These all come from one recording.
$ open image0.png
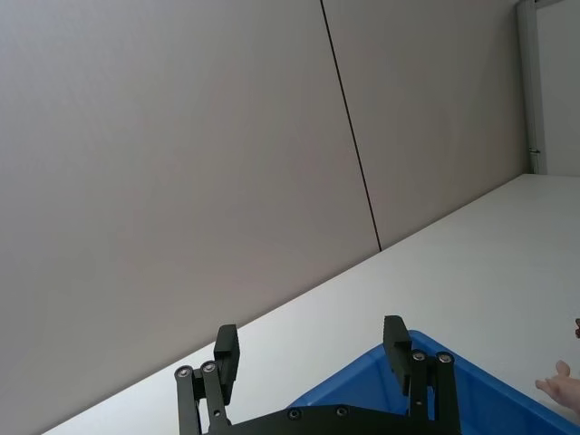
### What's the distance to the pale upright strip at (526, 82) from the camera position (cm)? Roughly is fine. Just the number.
72

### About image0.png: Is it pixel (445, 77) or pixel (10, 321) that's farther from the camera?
pixel (445, 77)

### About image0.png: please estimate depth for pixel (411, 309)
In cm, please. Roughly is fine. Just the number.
48

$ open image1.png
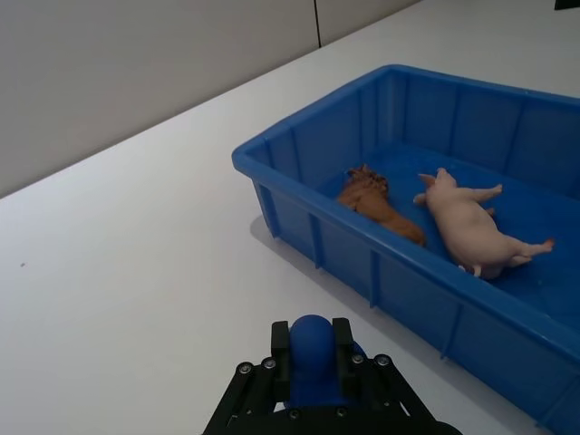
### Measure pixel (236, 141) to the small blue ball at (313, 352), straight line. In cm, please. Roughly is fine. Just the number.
28

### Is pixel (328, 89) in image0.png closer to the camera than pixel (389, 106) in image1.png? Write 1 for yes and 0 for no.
0

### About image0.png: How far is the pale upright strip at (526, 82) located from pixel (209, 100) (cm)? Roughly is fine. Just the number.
64

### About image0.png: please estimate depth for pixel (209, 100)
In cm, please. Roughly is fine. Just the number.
49

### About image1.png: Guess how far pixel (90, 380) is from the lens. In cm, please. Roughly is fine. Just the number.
21

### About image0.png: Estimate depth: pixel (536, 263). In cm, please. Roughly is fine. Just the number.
49

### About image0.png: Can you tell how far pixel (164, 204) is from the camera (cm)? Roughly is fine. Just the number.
48

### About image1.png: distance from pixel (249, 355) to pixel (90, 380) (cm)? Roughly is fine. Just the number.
10

